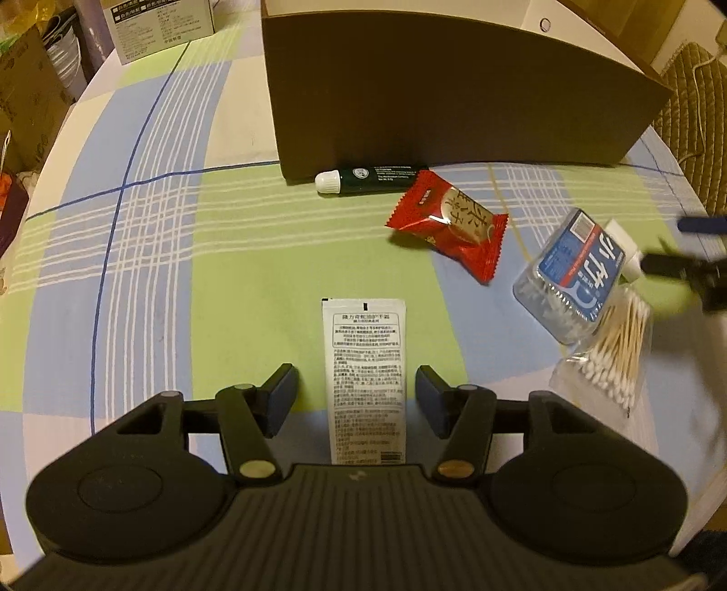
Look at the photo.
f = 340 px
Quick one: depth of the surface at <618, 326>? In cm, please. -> 17.2 cm
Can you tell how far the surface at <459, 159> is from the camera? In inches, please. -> 9.1 in
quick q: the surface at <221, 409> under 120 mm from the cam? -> yes
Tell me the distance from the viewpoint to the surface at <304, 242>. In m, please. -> 0.202 m
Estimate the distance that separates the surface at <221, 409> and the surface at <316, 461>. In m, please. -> 0.082 m
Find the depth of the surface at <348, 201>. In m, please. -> 0.217 m
